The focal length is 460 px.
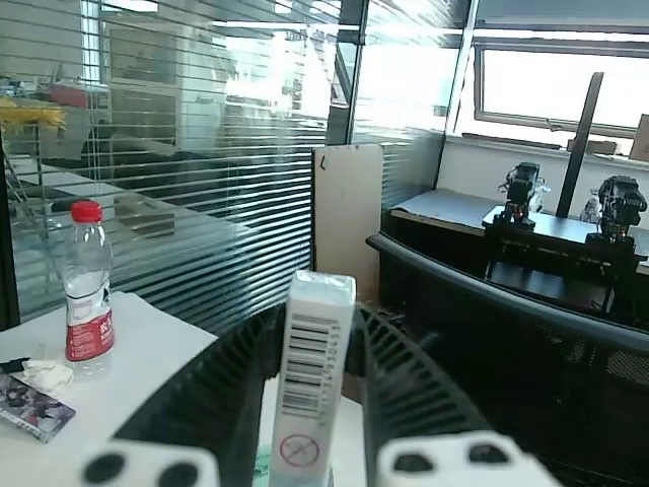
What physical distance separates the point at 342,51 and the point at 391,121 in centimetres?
34.5

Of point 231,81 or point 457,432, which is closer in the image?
point 457,432

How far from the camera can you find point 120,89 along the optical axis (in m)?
0.765

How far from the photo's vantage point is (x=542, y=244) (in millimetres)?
1170

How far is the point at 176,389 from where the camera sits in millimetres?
95

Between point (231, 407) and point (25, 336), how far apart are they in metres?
0.690

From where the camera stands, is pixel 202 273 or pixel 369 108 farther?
pixel 369 108

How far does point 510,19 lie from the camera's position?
1.727m

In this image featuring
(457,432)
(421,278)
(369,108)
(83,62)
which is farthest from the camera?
(369,108)

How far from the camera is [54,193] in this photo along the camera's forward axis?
0.718m

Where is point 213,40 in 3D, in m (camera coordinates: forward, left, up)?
(0.894, 0.238, 0.397)

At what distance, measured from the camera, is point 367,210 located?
4.580ft

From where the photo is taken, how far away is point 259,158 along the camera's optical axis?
1.081 m

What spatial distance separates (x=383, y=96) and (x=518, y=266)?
664 mm

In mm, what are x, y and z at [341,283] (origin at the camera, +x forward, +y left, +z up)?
(123, -1, -11)

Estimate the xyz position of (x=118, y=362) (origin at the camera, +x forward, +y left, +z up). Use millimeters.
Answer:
(610, 289, -158)

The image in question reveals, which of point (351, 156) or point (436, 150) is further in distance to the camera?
point (436, 150)

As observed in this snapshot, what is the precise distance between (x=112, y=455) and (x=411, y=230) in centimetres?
155.0

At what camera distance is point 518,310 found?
52.0 centimetres

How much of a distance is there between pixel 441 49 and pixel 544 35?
374mm

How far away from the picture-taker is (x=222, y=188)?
3.321ft

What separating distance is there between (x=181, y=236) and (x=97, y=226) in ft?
1.377

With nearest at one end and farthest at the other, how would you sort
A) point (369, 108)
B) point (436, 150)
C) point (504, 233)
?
point (504, 233), point (369, 108), point (436, 150)
